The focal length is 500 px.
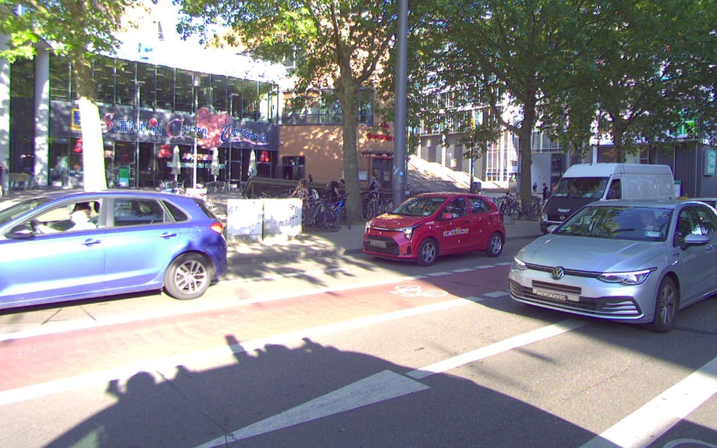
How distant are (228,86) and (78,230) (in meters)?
44.8

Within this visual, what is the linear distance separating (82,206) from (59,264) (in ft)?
3.02

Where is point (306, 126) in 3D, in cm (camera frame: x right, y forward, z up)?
(-469, 4488, 855)

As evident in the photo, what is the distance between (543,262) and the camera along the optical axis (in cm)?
606

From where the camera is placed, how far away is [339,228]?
16.2 meters

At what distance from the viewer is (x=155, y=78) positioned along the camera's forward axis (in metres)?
38.9

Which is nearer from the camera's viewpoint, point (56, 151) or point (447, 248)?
point (447, 248)

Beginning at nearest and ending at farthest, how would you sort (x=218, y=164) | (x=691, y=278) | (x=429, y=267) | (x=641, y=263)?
(x=641, y=263) < (x=691, y=278) < (x=429, y=267) < (x=218, y=164)

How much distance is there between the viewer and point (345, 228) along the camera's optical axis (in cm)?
1630

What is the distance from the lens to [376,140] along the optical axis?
45.3 metres

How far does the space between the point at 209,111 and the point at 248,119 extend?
3.61 m

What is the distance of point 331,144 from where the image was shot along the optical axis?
147 ft

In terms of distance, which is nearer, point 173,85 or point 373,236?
point 373,236

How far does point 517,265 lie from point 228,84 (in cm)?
4561

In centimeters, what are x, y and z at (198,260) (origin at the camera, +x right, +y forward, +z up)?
(-221, 692, -48)

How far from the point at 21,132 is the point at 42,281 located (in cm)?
3479

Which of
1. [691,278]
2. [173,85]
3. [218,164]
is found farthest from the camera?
[173,85]

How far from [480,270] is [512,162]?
65932 millimetres

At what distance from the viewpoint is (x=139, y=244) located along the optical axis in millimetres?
6371

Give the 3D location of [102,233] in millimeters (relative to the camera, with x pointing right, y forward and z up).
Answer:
(-3137, 6109, -108)

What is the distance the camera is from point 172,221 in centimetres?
674

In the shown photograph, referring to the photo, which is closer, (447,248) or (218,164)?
(447,248)

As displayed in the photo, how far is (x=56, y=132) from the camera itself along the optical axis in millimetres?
35011
